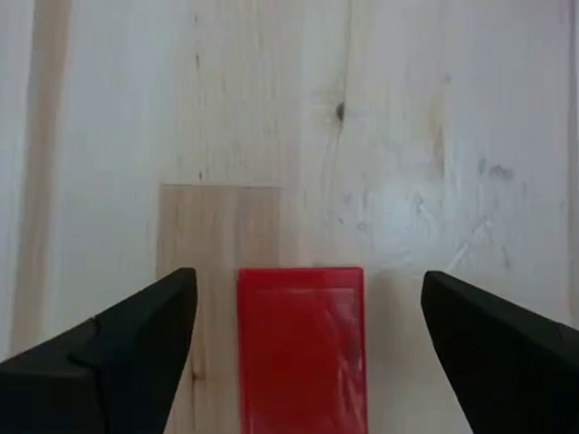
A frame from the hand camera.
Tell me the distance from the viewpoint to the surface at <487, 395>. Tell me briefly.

81 millimetres, roughly.

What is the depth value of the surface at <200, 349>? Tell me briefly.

About 123 millimetres.

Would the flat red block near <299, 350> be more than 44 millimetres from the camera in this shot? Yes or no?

yes

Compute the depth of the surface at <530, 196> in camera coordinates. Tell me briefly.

132 millimetres from the camera.

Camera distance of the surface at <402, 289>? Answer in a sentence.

It's about 127 millimetres away.

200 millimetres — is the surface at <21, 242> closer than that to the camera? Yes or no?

yes

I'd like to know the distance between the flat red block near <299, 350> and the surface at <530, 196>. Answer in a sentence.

They're about 88 millimetres apart.

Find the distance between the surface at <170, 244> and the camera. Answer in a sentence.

I'd estimate 124 millimetres.

